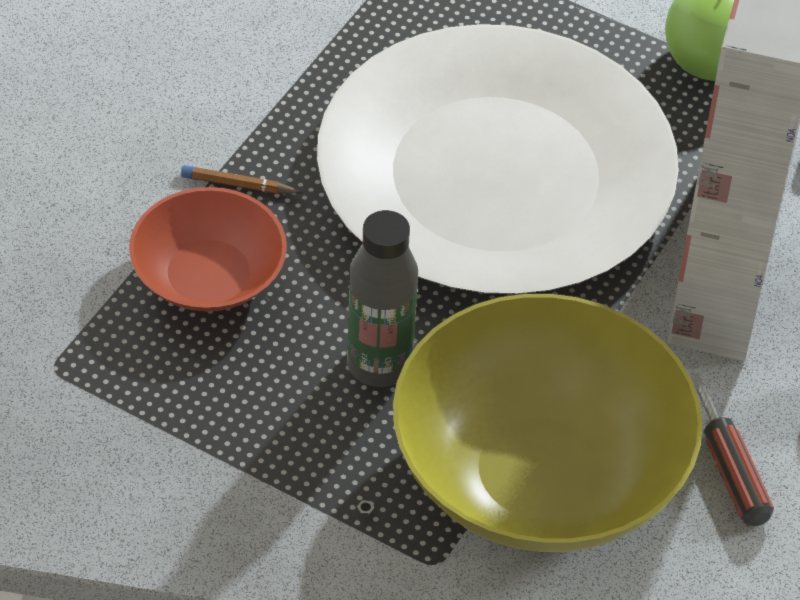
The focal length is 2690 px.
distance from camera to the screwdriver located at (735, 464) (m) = 1.74
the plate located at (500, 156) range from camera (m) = 1.92
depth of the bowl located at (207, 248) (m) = 1.86
